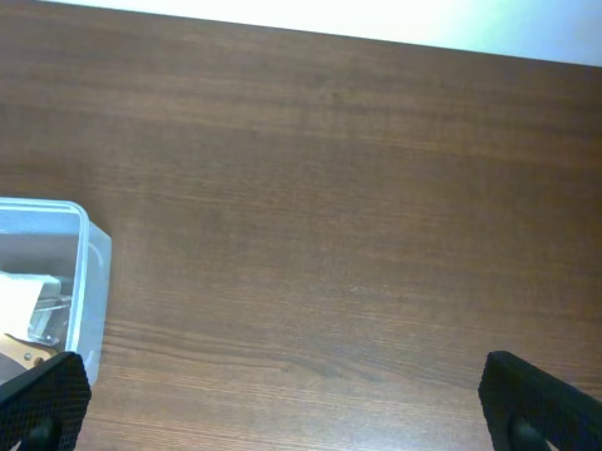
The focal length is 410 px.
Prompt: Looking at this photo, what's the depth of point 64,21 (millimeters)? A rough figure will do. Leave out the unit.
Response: 508

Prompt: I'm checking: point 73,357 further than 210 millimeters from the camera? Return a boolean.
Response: false

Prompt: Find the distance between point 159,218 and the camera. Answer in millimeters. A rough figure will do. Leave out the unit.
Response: 462

